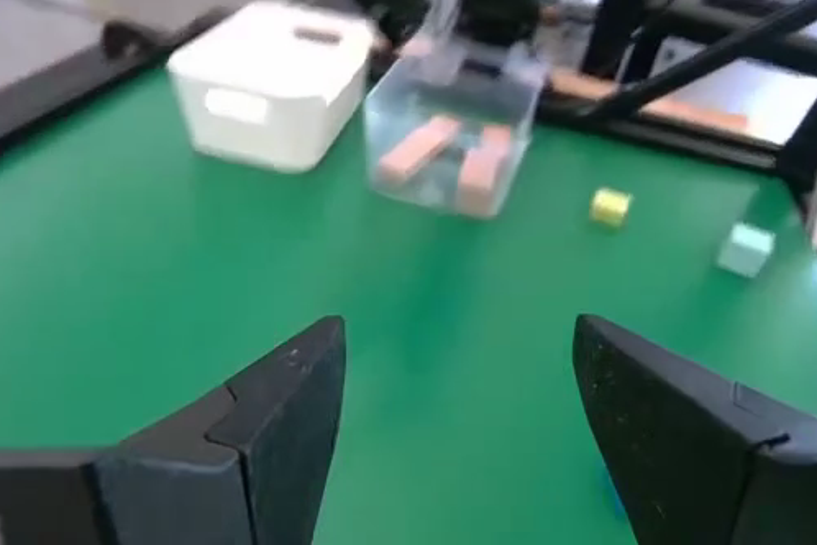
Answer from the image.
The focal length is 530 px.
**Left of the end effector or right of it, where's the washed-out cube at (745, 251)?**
right

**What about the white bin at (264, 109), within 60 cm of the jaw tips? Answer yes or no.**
yes

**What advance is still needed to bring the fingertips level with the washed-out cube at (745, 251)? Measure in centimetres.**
~32.1 cm

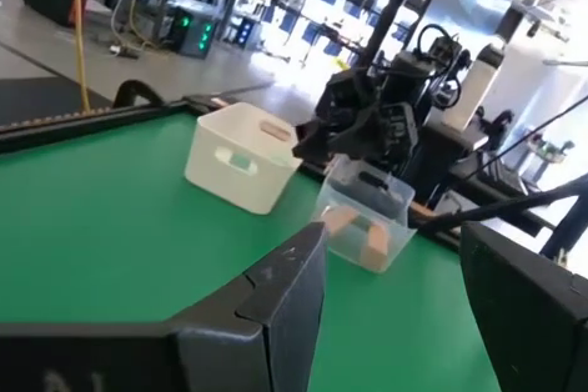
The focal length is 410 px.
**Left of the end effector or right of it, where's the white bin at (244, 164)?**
left

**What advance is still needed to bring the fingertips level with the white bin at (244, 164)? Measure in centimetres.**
~39.5 cm

